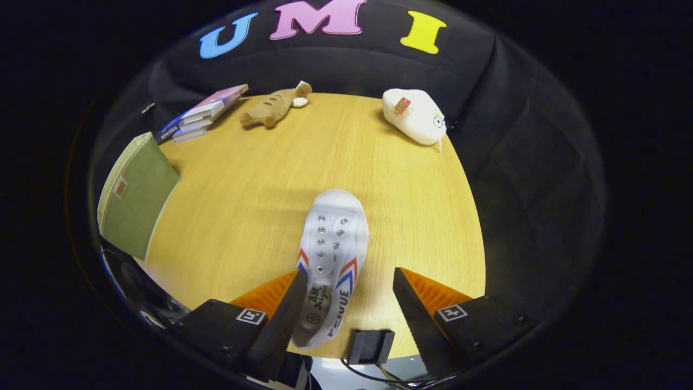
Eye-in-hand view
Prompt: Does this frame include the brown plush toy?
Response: yes

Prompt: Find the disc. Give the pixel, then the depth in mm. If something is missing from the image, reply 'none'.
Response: none

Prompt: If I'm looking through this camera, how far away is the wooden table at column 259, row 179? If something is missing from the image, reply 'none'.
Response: 302 millimeters

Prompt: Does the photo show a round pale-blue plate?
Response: no

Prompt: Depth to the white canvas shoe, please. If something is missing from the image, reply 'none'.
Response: 189 millimeters

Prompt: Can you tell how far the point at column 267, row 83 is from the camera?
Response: 524 millimeters

